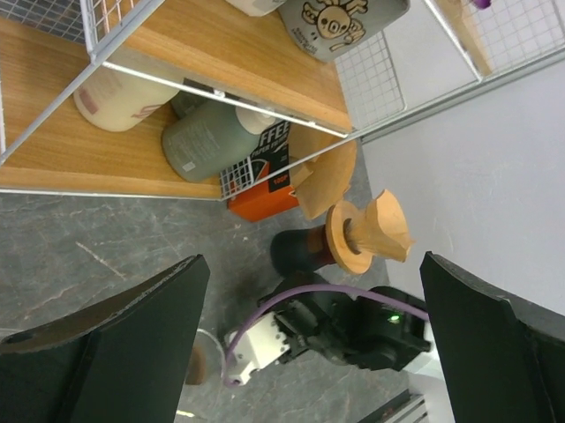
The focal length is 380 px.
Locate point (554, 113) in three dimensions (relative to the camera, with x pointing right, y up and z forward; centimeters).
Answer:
(62.7, 22.8, 81.8)

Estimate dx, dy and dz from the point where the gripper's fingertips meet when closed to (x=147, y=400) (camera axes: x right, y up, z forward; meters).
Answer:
(-0.046, -0.029, -0.051)

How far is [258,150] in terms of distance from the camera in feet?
2.038

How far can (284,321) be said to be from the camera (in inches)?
17.14

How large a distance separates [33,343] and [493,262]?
3.202ft

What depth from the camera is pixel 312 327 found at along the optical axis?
42.7 cm

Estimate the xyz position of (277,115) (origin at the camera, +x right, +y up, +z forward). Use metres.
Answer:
(-0.004, 0.092, 0.366)

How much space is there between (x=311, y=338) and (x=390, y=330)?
0.097m

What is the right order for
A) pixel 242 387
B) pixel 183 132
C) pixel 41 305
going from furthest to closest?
pixel 242 387 → pixel 183 132 → pixel 41 305

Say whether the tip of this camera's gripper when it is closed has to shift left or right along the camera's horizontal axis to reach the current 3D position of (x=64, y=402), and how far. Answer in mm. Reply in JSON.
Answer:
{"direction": "left", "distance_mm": 49}

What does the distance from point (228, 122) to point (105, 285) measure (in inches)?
9.17

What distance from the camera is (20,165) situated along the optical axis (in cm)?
40.5

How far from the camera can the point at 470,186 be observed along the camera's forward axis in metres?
0.926

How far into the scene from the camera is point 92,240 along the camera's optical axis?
17.74 inches

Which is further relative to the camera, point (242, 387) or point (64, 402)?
point (242, 387)

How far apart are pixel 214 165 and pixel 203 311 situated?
200 millimetres

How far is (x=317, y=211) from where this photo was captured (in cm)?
50.5

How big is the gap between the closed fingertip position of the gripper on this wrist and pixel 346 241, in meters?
0.449

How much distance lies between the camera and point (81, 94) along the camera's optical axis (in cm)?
44.8

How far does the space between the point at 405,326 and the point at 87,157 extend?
0.404m

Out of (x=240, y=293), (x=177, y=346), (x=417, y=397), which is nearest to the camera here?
(x=177, y=346)

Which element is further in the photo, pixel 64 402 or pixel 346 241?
pixel 346 241

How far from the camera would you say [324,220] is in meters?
0.819

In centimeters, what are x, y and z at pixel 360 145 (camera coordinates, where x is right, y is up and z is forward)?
(22.8, 19.1, 109.2)

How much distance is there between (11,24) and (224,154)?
26.2 centimetres

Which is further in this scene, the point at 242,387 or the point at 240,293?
the point at 240,293

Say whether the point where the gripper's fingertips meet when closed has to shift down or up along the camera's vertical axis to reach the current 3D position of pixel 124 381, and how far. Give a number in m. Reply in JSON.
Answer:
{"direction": "down", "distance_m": 0.019}
